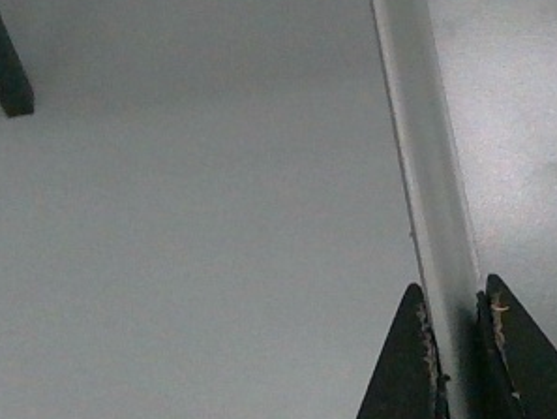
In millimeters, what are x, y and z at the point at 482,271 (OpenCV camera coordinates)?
(29, 9, 106)

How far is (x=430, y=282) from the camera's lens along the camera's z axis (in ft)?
0.286

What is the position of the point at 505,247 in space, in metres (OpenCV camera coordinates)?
(0.032, 0.005, 0.104)

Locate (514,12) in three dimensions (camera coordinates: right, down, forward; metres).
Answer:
(0.038, -0.032, 0.116)

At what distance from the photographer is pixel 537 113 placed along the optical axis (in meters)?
0.110

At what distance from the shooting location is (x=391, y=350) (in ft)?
0.272

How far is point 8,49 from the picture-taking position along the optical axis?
0.994 metres

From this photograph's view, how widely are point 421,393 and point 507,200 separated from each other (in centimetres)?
3.9

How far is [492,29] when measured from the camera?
115 mm

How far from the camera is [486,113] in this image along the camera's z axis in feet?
0.363

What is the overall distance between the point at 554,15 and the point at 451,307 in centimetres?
5.6

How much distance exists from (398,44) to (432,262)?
3.3 centimetres

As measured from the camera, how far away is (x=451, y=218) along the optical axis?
101 mm

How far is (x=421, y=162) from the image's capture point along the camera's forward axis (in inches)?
4.02

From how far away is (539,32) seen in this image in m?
0.114

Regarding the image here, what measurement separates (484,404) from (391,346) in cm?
1.5
